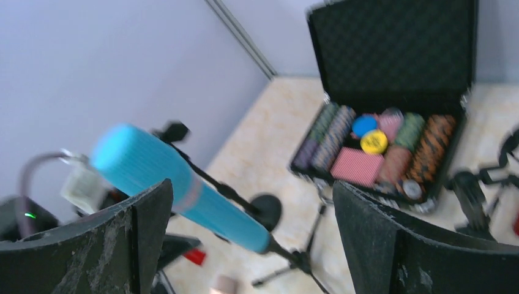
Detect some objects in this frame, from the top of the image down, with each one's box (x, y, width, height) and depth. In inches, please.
- black hard case: [289, 0, 189, 213], 18.5 in
- green roll: [308, 103, 31, 40], 23.7 in
- green roll: [394, 113, 31, 39], 18.2 in
- brown patterned roll: [403, 115, 53, 69], 17.1 in
- pink round object: [378, 115, 25, 28], 20.5 in
- blue round object: [352, 116, 25, 22], 21.9 in
- yellow round disc: [360, 130, 28, 24], 20.4 in
- brown patterned roll: [376, 145, 37, 39], 17.8 in
- pink rectangular block: [330, 148, 54, 39], 20.7 in
- black tripod: [252, 203, 77, 91], 17.9 in

